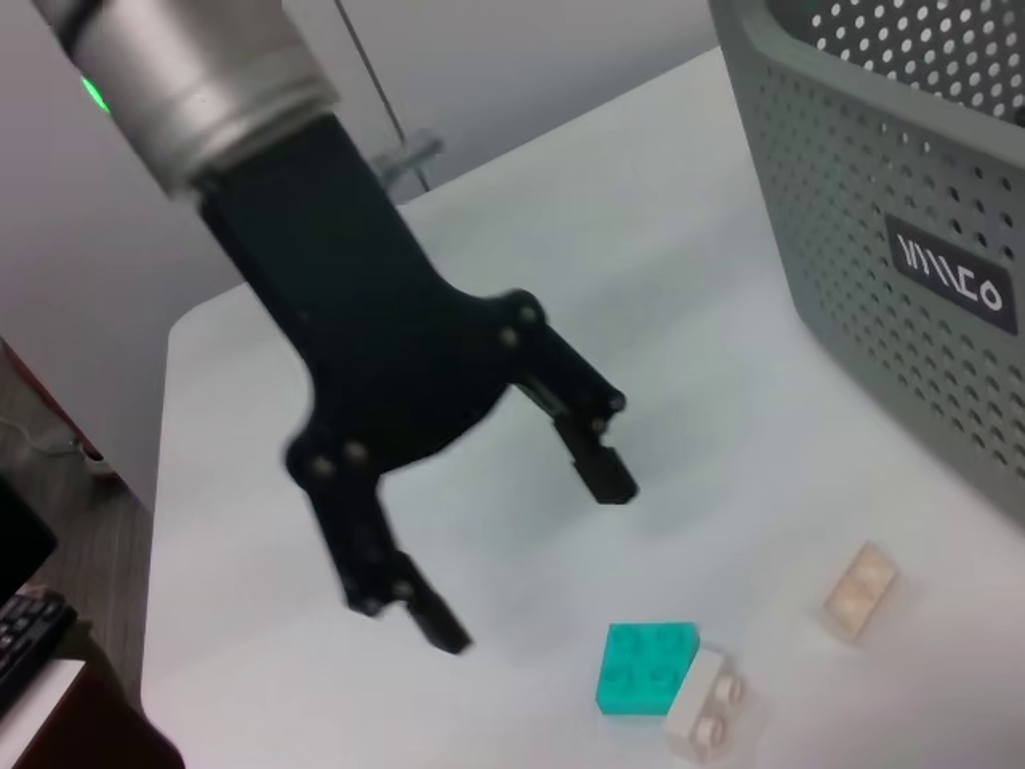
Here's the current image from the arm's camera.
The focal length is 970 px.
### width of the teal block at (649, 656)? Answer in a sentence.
To fit around the teal block at (649, 656), the fingers should spread 0.030 m.

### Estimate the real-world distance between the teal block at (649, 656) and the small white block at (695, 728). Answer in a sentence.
Measured in 3D, the distance from the teal block at (649, 656) to the small white block at (695, 728) is 0.033 m.

